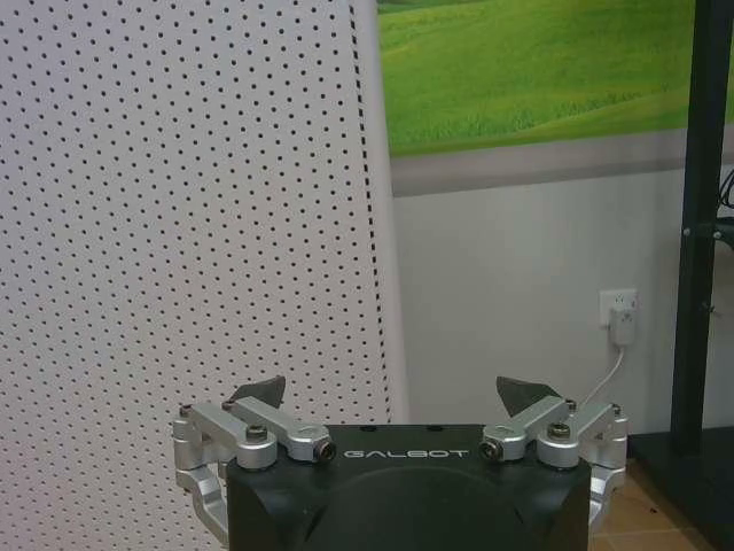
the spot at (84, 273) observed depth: 19.6 in
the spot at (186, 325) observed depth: 20.1 in
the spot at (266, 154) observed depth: 18.4 in
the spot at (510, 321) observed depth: 41.6 in
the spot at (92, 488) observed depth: 22.0 in
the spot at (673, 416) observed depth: 38.3 in
